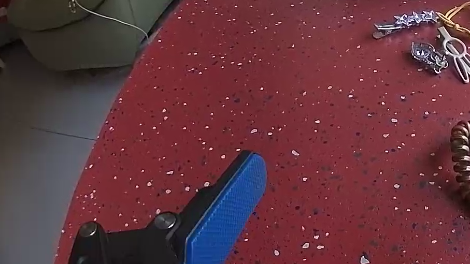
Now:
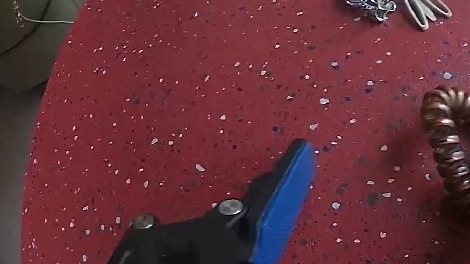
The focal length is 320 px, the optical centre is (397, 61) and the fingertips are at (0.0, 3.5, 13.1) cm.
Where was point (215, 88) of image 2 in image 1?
[312, 101]
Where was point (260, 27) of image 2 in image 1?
[348, 65]
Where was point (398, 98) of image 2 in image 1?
[444, 124]
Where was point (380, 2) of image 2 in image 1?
[437, 60]
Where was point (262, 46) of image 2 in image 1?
[350, 78]
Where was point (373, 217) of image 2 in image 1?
[421, 195]
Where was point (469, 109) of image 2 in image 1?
out of view
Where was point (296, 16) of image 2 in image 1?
[375, 61]
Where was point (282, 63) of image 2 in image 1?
[364, 92]
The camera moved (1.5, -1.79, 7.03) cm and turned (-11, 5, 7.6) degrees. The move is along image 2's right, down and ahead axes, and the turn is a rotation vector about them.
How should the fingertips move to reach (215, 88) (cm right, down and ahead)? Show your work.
Match in image 1: (312, 101)
Lens distortion: too large to triangulate
Estimated depth: about 14.3 cm
Right of the camera: about -9.2 cm
Down from the camera: about 1.4 cm
From the fingertips = (right, down, depth) - fingertips = (-9.2, 1.4, 14.3) - (0.0, 3.5, 13.1) = (-9.2, -2.1, 1.2) cm
Between the fingers? no
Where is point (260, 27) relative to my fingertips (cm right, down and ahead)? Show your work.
Match in image 1: (348, 65)
Lens distortion: too large to triangulate
Estimated depth: about 16.6 cm
Right of the camera: about -7.6 cm
Down from the camera: about -1.9 cm
From the fingertips = (right, down, depth) - fingertips = (-7.6, -1.9, 16.6) - (0.0, 3.5, 13.1) = (-7.6, -5.4, 3.5) cm
Between the fingers? no
